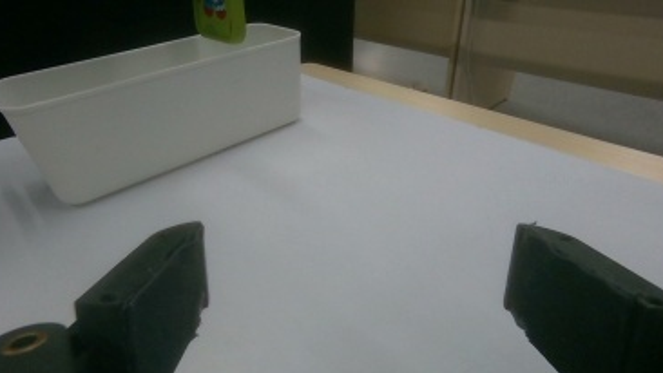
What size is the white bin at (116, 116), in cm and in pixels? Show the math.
True span: about 25.6 cm
Edge pixels: (24, 144), (298, 83)
Span in pixels = sqrt((298 - 24)^2 + (144 - 83)^2) = 281 px
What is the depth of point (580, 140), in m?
0.43
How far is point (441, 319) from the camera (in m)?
0.23
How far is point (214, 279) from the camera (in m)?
0.27
